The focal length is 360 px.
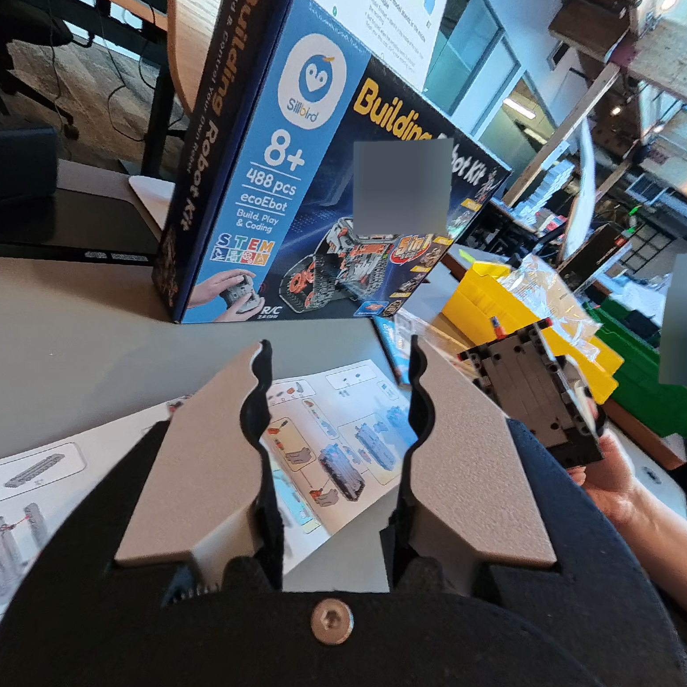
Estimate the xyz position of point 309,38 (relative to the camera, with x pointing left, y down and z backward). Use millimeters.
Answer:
(17, -158, -201)

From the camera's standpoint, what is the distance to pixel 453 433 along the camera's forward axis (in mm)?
86

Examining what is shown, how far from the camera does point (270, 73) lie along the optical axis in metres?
0.203

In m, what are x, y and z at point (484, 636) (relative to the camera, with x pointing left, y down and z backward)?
(-0.019, 0.040, -0.045)

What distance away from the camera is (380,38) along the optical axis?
0.388 metres

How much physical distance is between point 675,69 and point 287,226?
6876 millimetres

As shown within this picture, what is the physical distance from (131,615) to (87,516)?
0.96 inches

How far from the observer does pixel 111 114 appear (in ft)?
7.850

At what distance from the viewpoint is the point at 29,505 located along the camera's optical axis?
0.520 ft

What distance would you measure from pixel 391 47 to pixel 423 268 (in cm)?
23.2

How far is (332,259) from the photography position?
0.347 meters

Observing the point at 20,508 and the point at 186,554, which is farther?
the point at 20,508

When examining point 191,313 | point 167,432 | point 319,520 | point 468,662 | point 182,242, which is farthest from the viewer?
point 191,313

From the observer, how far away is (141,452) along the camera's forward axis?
3.18 inches

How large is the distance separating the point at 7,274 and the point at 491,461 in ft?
1.067

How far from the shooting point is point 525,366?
0.271 metres

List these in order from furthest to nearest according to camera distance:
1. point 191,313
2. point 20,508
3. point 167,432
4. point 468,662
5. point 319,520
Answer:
point 191,313 → point 319,520 → point 20,508 → point 167,432 → point 468,662

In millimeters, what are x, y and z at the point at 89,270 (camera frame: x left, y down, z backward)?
(205, -57, -294)

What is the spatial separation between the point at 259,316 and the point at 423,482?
30.1cm

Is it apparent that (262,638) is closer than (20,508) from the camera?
Yes

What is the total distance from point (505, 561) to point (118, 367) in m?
0.256

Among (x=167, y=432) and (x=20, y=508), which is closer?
(x=167, y=432)

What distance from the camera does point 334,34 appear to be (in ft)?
0.680
